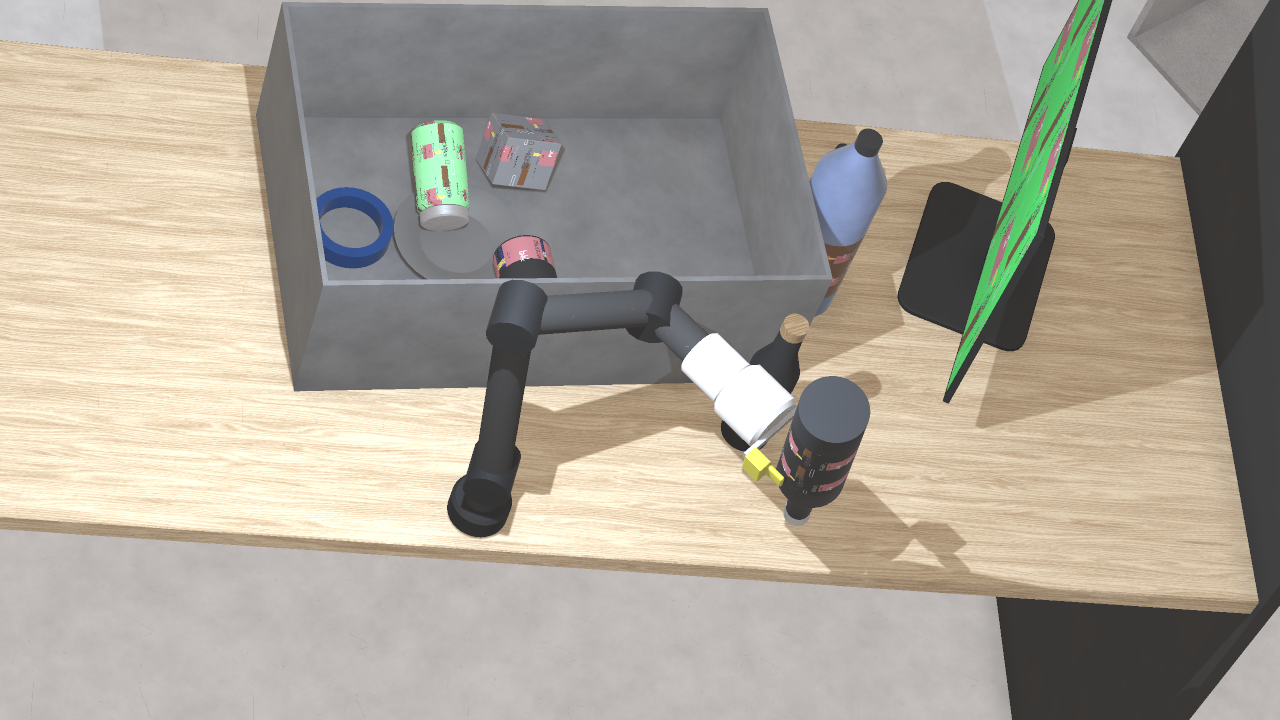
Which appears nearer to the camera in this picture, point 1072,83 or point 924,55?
point 1072,83

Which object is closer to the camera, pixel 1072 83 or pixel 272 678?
pixel 1072 83

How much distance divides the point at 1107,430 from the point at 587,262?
67.5cm

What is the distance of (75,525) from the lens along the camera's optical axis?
148.81 inches

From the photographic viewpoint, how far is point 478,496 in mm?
3820

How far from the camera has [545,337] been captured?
3.927m

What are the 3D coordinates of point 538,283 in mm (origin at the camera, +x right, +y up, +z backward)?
(-115, 86, -3827)

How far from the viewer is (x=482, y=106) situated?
13.759ft

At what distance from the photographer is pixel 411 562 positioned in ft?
15.819

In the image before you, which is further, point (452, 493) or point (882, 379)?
point (882, 379)

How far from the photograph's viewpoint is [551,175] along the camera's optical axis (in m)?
4.190

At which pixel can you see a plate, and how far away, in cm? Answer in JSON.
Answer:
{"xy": [457, 244], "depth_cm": 409.4}

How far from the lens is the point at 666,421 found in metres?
4.032

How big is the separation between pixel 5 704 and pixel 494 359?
124.7 centimetres

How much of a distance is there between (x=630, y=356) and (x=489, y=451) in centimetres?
30.1

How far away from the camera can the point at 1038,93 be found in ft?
14.077

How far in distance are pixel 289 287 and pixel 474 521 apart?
1.180 ft

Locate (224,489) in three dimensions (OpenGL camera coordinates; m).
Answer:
(-0.471, -0.147, -3.840)
